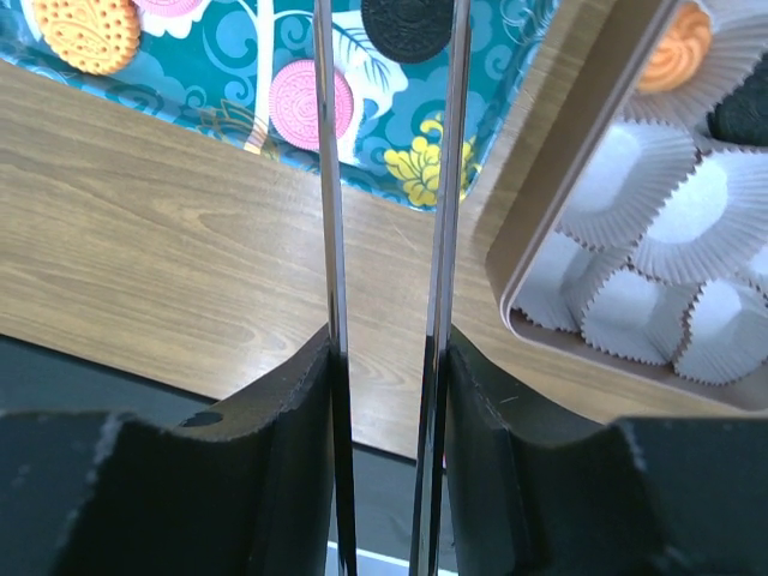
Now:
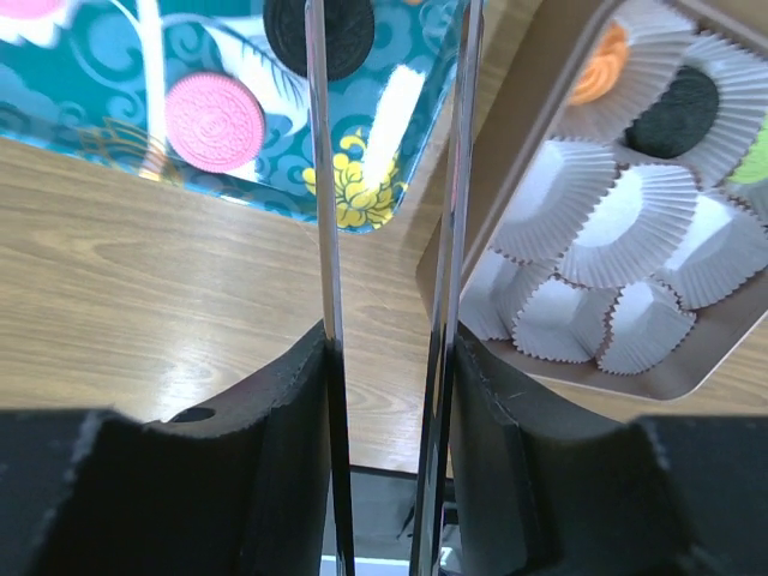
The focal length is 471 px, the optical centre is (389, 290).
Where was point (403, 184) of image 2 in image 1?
[478, 166]
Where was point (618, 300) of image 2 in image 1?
[698, 298]
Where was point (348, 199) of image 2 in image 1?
[424, 181]
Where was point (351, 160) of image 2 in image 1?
[429, 143]
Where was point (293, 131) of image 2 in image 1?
[378, 114]
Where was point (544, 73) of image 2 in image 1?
[619, 53]
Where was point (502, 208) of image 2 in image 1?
[572, 183]
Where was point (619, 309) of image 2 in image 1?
[699, 309]
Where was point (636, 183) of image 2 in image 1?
[721, 176]
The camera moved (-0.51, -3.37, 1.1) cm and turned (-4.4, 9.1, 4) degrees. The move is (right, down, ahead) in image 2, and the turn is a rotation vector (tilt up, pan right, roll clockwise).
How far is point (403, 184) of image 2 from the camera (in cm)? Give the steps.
Match in image 1: (478, 166)
Lens distortion: small
With the camera's turn undone = (478, 166) rotated by (4.4, -9.1, -4) degrees = (393, 125)
Disparity in y = 125 - 184 = -59 px
Pixels from centre = 125 - 290 = -165 px
Depth = (focal length * move down - pixels from centre * move ahead) / disparity = (471 * (-3.37) - (-165) * 1.1) / (-59) = (-1587.27 - (-181.5)) / (-59) = -1405.77 / (-59) = 23.8 cm
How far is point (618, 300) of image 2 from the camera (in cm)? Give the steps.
Match in image 1: (698, 298)
Lens distortion: small
With the camera's turn undone = (698, 298) rotated by (4.4, -9.1, -4) degrees = (600, 245)
Disparity in y = 245 - 300 = -55 px
Pixels from centre = 245 - 290 = -45 px
Depth = (focal length * move down - pixels from centre * move ahead) / disparity = (471 * (-3.37) - (-45) * 1.1) / (-55) = (-1587.27 - (-49.5)) / (-55) = -1537.77 / (-55) = 28.0 cm
